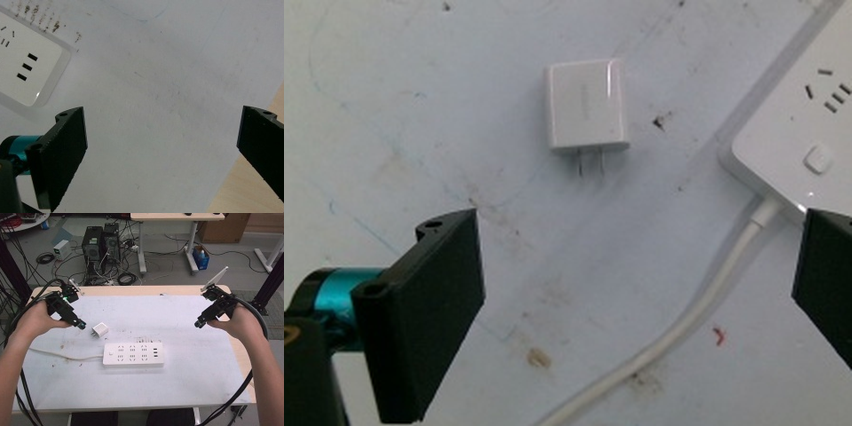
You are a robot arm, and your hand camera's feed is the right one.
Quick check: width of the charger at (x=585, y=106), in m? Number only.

0.042

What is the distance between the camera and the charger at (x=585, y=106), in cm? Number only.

23.1

